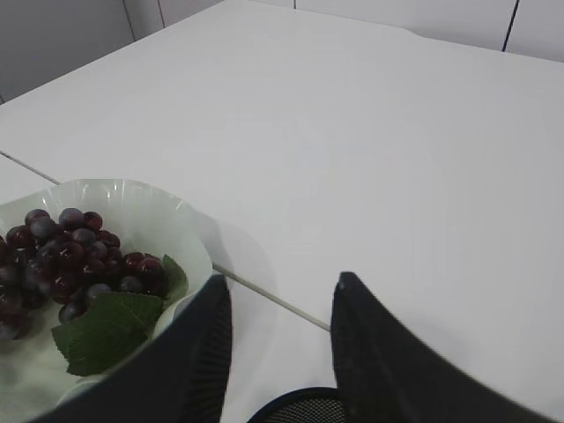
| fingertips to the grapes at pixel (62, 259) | 0.244 meters |
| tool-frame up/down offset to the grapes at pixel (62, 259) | 0.096 meters down |
